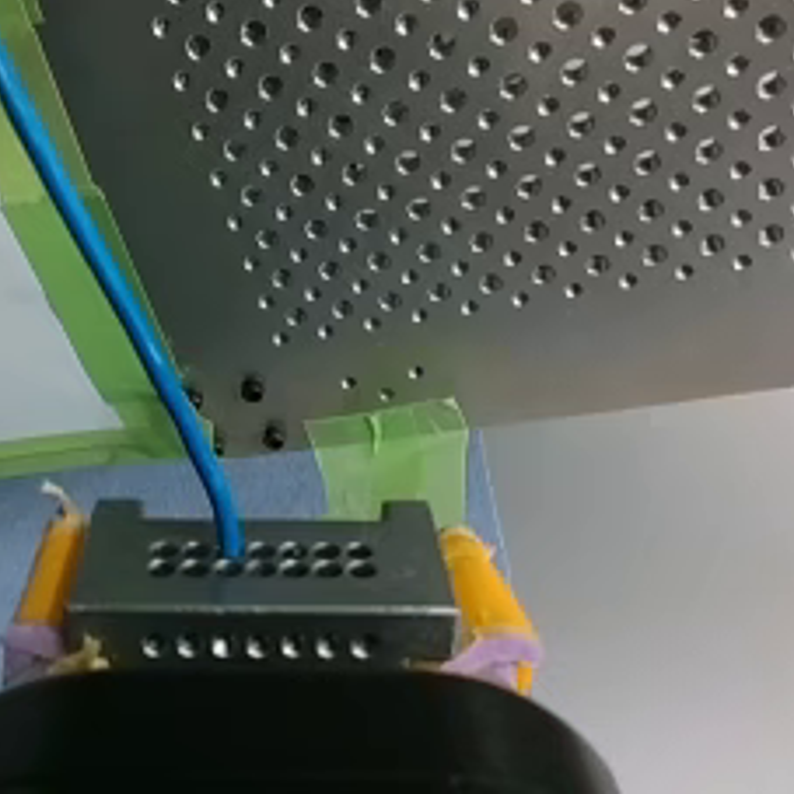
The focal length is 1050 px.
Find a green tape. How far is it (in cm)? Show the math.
Pixel: (390, 452)
Endpoints: (327, 482), (461, 459)
Apparent size = √((461 - 327)² + (482 - 459)²) = 136 px
Physical size ≈ 6.6 cm
Distance = focal length · physical size / apparent size = 1050 · 6.6 / 136 = 51.0 cm
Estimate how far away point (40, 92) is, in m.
0.39
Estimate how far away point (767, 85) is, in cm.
35.4
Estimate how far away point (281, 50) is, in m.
0.36
